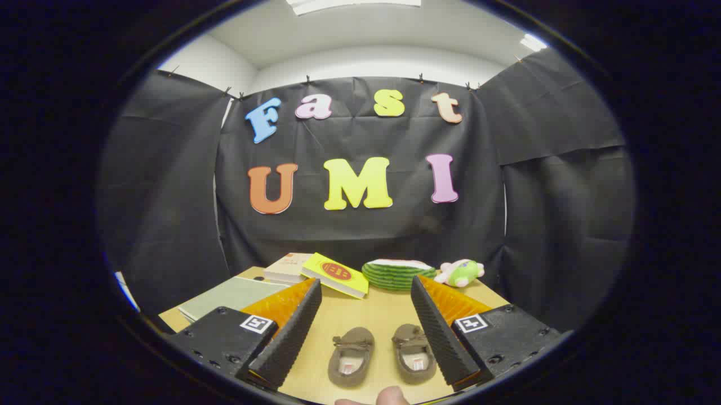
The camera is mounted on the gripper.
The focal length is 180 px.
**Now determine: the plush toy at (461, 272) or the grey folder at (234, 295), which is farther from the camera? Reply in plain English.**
Of the plush toy at (461, 272) and the grey folder at (234, 295), the camera is farther from the plush toy.

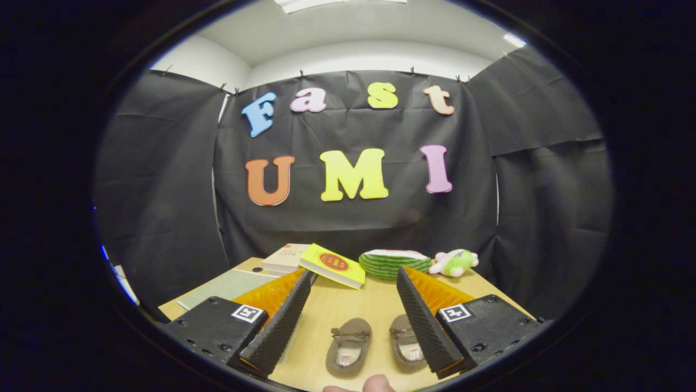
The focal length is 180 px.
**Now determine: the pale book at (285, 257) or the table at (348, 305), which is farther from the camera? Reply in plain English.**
Of the pale book at (285, 257) and the table at (348, 305), the camera is farther from the pale book.

